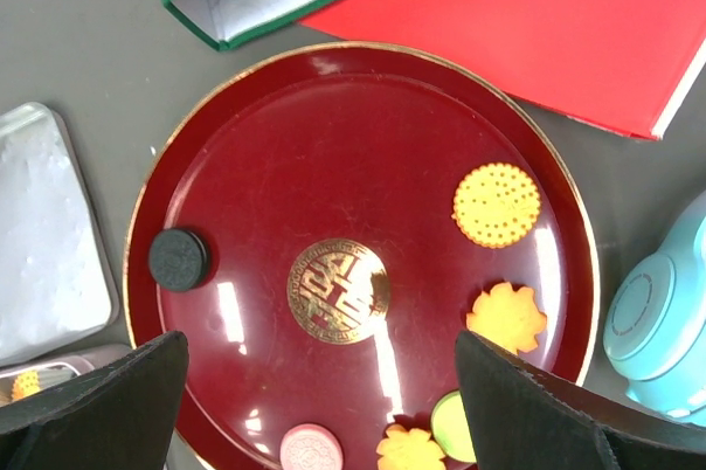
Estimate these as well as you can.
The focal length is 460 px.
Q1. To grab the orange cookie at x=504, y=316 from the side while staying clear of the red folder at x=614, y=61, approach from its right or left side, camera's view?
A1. Left.

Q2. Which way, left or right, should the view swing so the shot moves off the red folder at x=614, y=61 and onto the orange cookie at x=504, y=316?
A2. Left.

